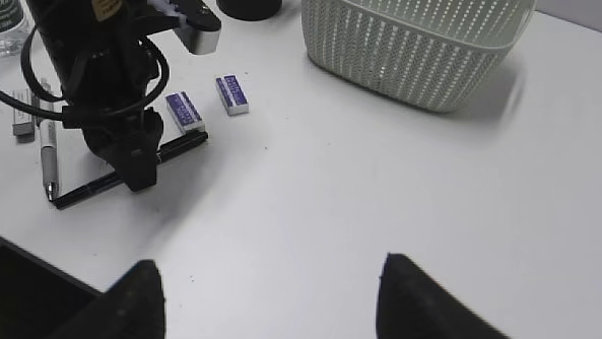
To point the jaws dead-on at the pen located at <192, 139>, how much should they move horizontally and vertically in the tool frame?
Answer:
66 mm left, 65 mm down
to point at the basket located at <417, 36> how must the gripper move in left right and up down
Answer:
129 mm right, 18 mm up
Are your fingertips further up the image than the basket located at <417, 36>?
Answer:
no
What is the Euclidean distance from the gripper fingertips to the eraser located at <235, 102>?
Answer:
approx. 366 mm
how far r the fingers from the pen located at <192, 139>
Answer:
approx. 332 mm
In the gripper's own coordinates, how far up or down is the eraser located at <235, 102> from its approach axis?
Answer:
43 mm down
